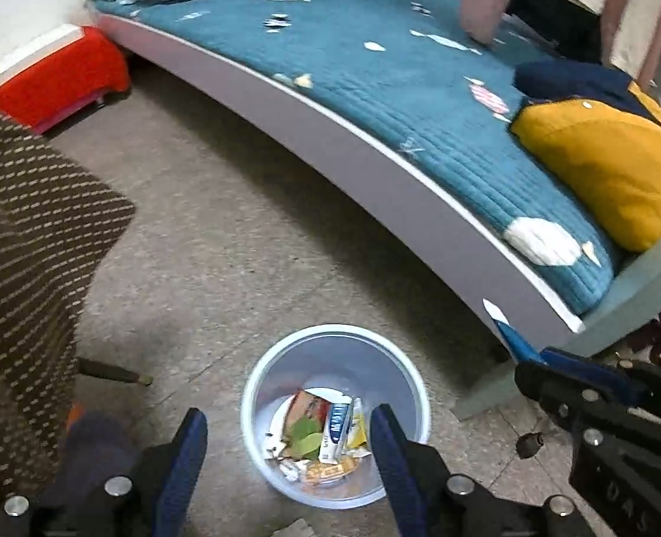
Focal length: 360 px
please estimate depth for point [196, 431]
[millimeters] Number only.
Answer: 98
Is the teal quilt at [372, 77] more than 1000 millimeters from where the picture was taken? (yes/no)
Answer: No.
Which one is more in the foreground, the red box at [60, 74] or point [544, 165]?
Answer: point [544, 165]
Relative to point [286, 279], how far back does point [161, 159] sit? [millimeters] Number only.
Answer: 190
